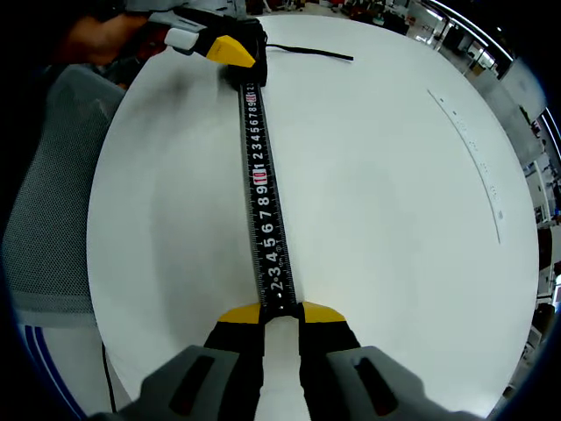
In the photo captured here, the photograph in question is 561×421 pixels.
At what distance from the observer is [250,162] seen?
139 millimetres

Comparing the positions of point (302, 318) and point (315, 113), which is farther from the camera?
point (315, 113)

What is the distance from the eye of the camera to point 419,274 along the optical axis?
127mm

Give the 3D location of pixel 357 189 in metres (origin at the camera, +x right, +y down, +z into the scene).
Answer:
(0.063, -0.023, 0.147)

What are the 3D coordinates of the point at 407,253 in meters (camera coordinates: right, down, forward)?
(0.108, 0.032, 0.132)

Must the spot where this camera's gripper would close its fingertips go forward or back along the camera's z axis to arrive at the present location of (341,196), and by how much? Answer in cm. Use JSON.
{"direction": "forward", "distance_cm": 2.0}

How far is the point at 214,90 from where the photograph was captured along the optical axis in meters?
0.18

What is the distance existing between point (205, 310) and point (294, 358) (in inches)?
3.11

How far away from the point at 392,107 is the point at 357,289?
22.1 cm

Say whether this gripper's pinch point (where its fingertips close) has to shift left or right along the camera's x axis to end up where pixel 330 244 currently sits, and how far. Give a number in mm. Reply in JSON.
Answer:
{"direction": "right", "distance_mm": 32}

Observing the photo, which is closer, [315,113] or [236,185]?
[236,185]

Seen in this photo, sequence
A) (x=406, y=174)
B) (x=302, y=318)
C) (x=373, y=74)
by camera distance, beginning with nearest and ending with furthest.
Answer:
(x=302, y=318)
(x=406, y=174)
(x=373, y=74)

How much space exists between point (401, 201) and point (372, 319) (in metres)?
0.11

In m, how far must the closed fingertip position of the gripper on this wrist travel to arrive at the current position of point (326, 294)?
0.03

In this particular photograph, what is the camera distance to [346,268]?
131 millimetres

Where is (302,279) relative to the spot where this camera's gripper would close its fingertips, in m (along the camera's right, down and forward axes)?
(0.011, -0.016, 0.004)

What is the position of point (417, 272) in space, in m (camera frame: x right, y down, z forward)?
(0.121, 0.050, 0.128)

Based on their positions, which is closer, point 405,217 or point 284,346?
point 284,346

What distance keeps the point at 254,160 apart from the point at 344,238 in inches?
3.64

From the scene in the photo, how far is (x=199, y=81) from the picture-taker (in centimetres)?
19.3

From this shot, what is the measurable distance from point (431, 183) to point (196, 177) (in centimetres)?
23.8

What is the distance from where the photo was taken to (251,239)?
0.14 m

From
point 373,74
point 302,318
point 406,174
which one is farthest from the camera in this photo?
point 373,74

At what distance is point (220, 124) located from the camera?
0.17 m

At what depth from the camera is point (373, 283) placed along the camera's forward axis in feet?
0.42

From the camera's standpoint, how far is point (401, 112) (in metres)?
0.17
